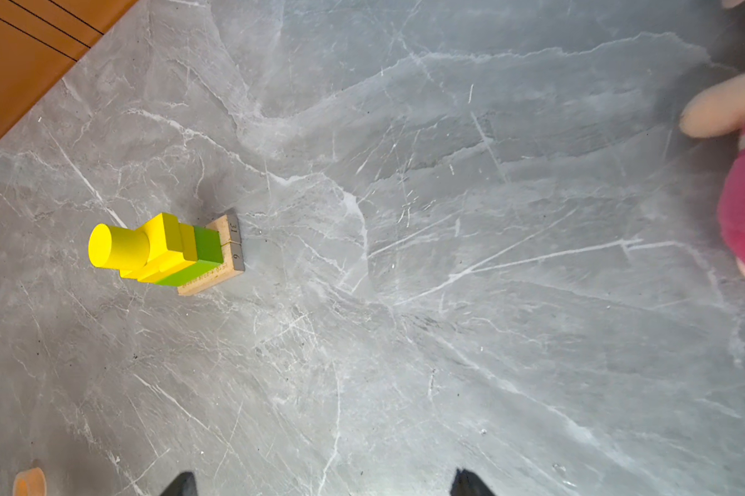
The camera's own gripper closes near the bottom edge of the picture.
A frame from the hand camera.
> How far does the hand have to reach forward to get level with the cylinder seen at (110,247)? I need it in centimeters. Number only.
18.8
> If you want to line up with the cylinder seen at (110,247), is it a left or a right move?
left
